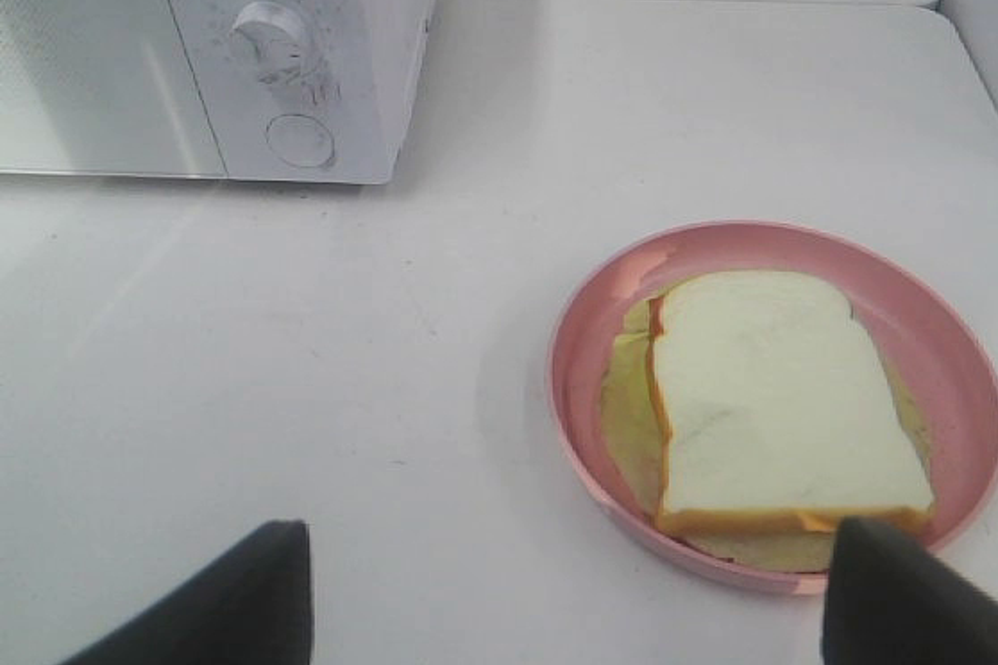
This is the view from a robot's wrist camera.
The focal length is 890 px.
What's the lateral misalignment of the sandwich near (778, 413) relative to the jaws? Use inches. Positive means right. 3.6
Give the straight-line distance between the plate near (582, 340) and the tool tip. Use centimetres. 33.1
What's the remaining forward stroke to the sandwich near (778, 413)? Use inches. 9.5
